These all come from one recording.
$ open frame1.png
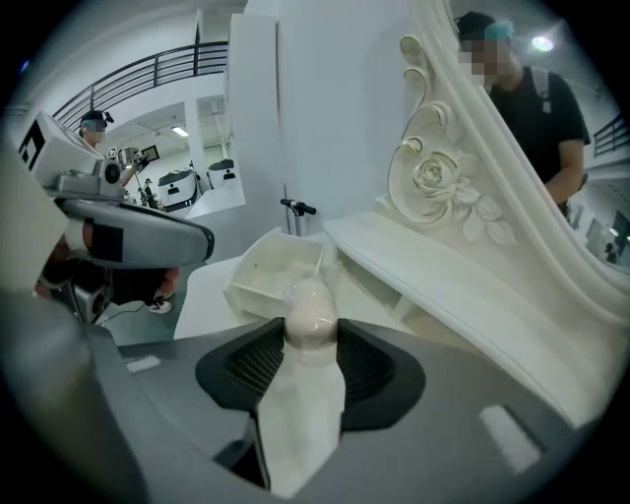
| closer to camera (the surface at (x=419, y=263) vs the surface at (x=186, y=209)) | surface at (x=419, y=263) |
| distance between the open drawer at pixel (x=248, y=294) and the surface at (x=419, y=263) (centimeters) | 21.0 |
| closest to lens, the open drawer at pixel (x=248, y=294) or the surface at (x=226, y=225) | open drawer at pixel (x=248, y=294) |
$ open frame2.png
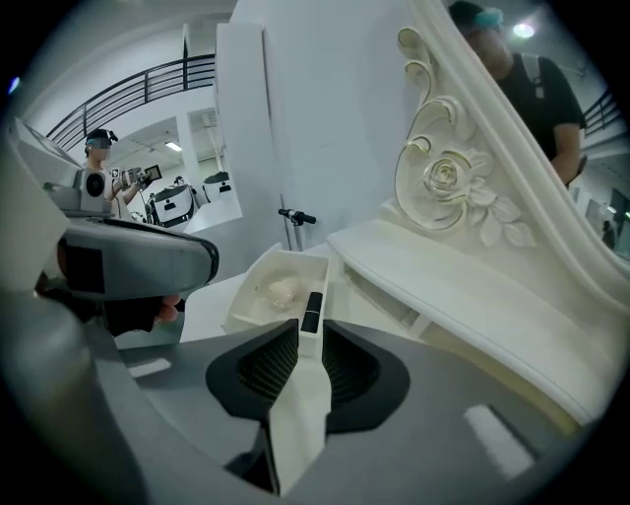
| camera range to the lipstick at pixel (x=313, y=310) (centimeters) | 19.5 |
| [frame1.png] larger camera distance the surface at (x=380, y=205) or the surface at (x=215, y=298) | surface at (x=380, y=205) |
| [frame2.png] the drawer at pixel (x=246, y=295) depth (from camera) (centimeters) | 19.0 |
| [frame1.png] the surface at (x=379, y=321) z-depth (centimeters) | 19.0 |
